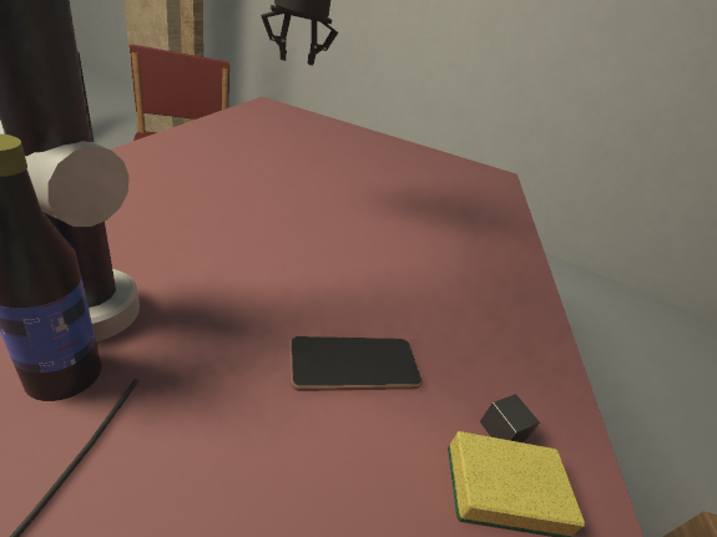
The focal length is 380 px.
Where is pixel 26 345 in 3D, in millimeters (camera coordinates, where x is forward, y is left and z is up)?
(317, 265, -62)

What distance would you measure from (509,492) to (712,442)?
6.829 ft

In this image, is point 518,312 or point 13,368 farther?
point 518,312

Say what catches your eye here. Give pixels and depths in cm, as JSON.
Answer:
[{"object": "cube", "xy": [509, 420], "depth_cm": 40.3}, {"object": "sponge", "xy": [511, 486], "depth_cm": 35.2}, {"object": "phone", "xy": [352, 364], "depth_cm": 45.7}, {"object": "bottle", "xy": [30, 275], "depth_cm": 28.5}]

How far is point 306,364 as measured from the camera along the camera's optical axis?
44.3 cm

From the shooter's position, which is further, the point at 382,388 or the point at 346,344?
the point at 346,344

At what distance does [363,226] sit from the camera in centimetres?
74.9

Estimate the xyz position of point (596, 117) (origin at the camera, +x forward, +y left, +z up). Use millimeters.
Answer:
(2383, -1514, 958)

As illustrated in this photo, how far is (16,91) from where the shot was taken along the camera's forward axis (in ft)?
0.92

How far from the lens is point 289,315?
20.10 inches

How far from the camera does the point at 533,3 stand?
88.96 inches

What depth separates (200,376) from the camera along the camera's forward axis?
411 millimetres

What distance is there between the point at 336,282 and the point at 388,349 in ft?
0.49

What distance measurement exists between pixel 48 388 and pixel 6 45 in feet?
0.89

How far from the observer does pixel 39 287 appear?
0.957ft

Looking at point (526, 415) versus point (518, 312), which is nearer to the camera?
point (526, 415)

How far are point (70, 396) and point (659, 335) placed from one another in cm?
289.1

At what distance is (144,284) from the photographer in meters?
0.50
